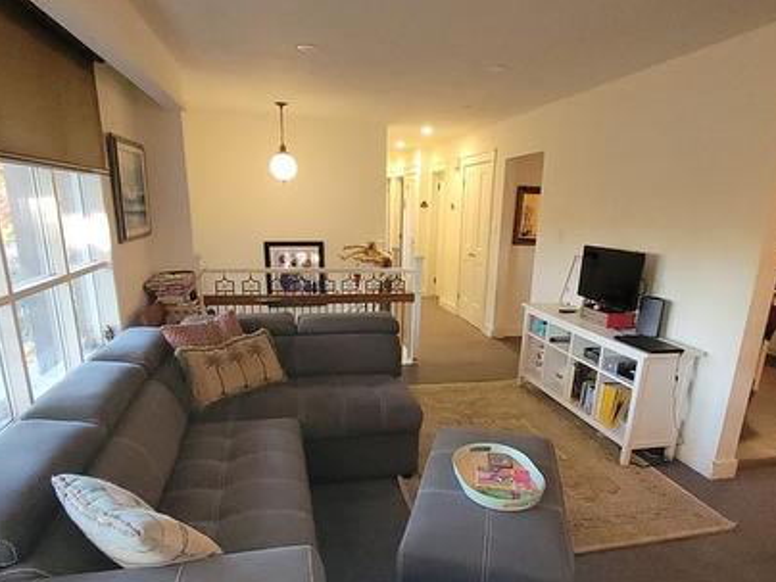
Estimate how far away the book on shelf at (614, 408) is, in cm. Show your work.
Edges: (612, 382), (612, 428)
Actual size: about 30.4 cm
Apparent size = 428 - 382 = 46 px
Focal length: about 490 px
Distance from the camera = focal length * actual size / apparent size = 490 * 30.4 / 46 = 323.8 cm
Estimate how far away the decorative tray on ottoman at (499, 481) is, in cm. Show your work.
Edges: (455, 477), (544, 477)
Actual size: about 35.4 cm
Apparent size = 544 - 455 = 89 px
Distance from the camera = focal length * actual size / apparent size = 490 * 35.4 / 89 = 194.9 cm
